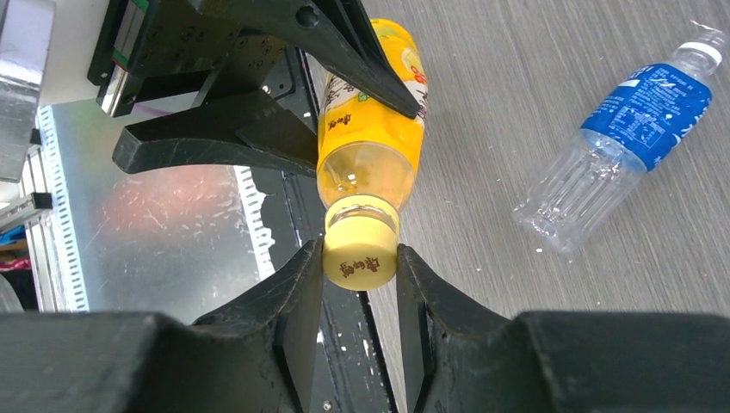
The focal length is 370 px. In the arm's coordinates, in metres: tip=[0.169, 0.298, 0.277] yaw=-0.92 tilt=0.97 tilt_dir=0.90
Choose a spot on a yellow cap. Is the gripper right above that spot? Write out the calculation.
Yellow cap: at (361, 238)
Where the gripper would land: (359, 249)
Gap right in the image ≈ 0.006 m
Gap up in the image ≈ 0.004 m
Image right, in the arm's axes = (cos(yaw), sin(yaw)) = (cos(-0.92), sin(-0.92)) = (0.606, -0.796)
Image up, in the arm's axes = (-sin(yaw), cos(yaw)) = (0.796, 0.606)
Move = gap right × image right + gap up × image up = 0.006 × (0.606, -0.796) + 0.004 × (0.796, 0.606) = (0.007, -0.002) m
New position = tip + move = (0.169, 0.298) + (0.007, -0.002) = (0.176, 0.296) m
Distance to move = √(0.007² + (-0.002)²) = 0.007 m
Lined up (within 0.02 m)? 0.007 < 0.02, so yes
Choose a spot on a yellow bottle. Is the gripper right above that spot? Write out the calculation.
Yellow bottle: at (371, 138)
Where the gripper would land: (359, 249)
Gap right in the image ≈ -0.002 m
Gap up in the image ≈ 0.049 m
Image right, in the arm's axes = (cos(yaw), sin(yaw)) = (cos(-0.92), sin(-0.92)) = (0.606, -0.796)
Image up, in the arm's axes = (-sin(yaw), cos(yaw)) = (0.796, 0.606)
Move = gap right × image right + gap up × image up = -0.002 × (0.606, -0.796) + 0.049 × (0.796, 0.606) = (0.038, 0.031) m
New position = tip + move = (0.169, 0.298) + (0.038, 0.031) = (0.207, 0.329) m
Distance to move = √(0.038² + 0.031²) = 0.049 m
Lined up (within 0.02 m)? 0.049 ≥ 0.02, so no
